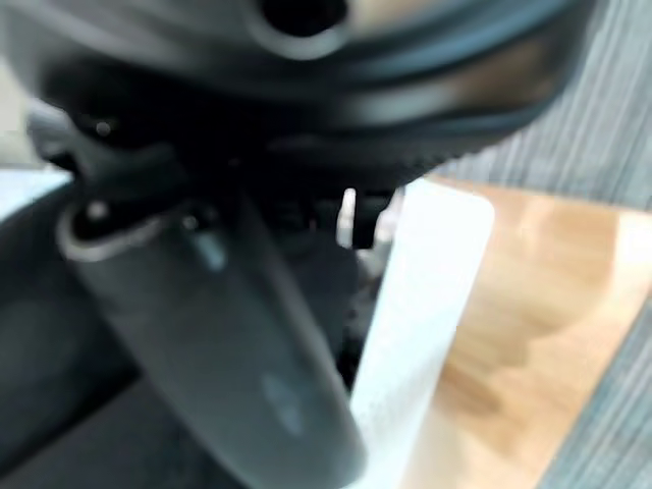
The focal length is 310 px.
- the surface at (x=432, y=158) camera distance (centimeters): 6
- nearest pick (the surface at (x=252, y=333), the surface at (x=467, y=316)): surface at (x=252, y=333)
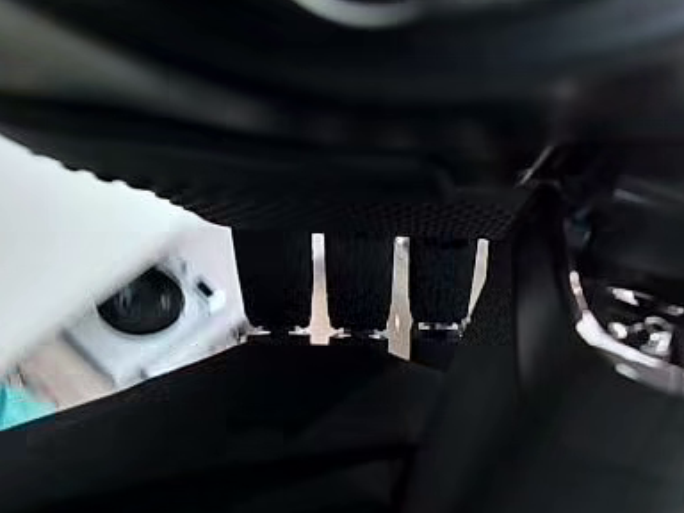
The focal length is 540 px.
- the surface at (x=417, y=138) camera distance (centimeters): 6
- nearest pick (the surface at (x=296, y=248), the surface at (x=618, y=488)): surface at (x=618, y=488)
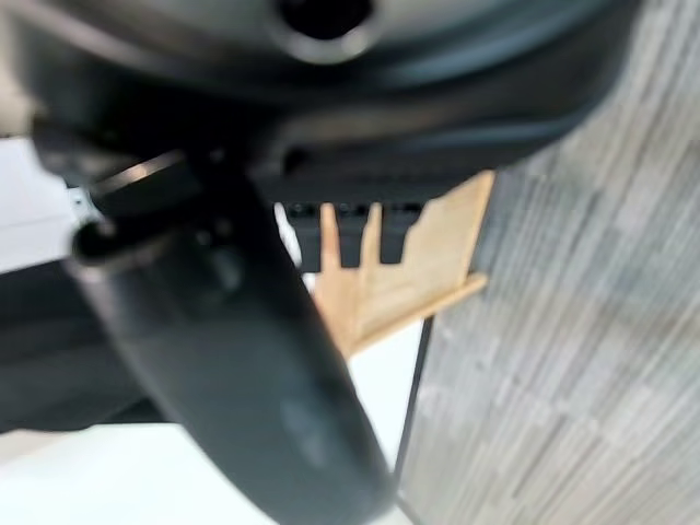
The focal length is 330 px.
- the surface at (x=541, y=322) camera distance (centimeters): 78
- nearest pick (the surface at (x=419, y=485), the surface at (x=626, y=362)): surface at (x=626, y=362)
